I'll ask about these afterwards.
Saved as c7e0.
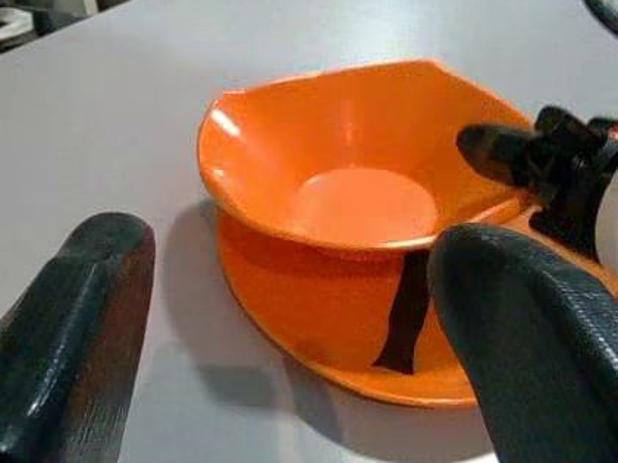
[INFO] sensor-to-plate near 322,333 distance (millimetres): 284
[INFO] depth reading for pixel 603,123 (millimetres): 272
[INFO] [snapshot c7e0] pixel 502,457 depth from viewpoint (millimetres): 88
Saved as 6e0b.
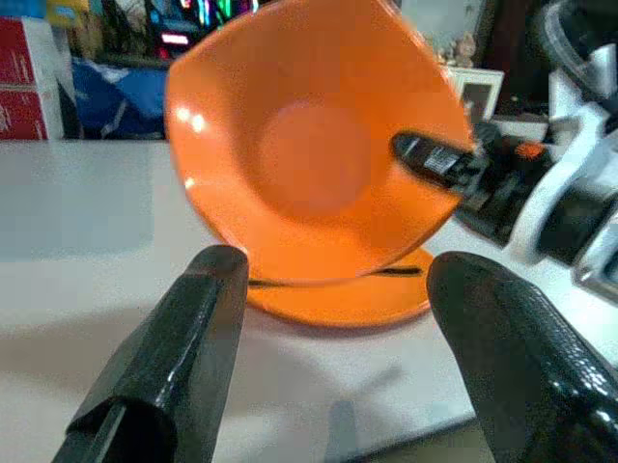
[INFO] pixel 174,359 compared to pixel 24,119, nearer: pixel 174,359
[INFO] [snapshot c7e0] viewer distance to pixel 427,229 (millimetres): 342
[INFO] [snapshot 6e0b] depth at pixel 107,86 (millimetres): 797
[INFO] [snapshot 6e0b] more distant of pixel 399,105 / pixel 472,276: pixel 399,105
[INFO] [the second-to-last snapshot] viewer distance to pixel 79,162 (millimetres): 423
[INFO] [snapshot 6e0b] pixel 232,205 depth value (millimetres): 266
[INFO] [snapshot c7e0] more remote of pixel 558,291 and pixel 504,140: pixel 504,140
